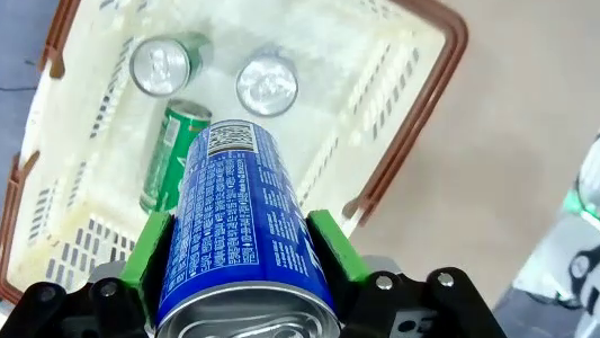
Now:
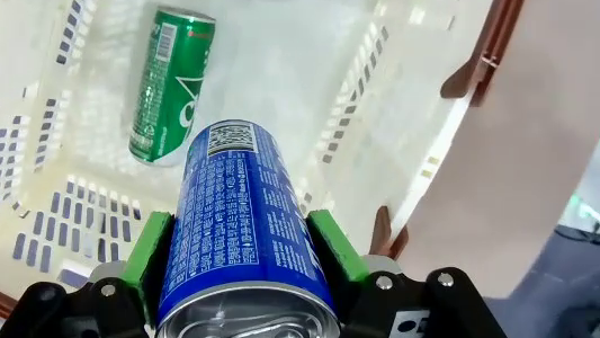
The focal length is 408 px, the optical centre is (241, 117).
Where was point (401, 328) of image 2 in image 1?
on the gripper
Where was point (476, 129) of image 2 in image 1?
[424, 212]
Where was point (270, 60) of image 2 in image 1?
hidden
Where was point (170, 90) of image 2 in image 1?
[172, 166]
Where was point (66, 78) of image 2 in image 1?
[96, 144]
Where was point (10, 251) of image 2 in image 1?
[44, 272]
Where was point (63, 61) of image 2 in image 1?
[94, 135]
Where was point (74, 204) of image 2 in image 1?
[93, 239]
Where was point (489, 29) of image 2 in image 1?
[370, 181]
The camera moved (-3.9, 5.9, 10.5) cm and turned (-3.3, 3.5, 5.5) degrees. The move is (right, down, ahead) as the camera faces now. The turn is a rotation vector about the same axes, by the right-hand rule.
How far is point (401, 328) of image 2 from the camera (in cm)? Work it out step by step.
Same point in image 1: it moves with the camera, so can't triangulate
Estimated depth ≈ 9.5 cm
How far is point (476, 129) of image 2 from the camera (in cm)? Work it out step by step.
Same point in image 1: (424, 212)
Lens distortion: too large to triangulate
Estimated depth ≈ 38.4 cm
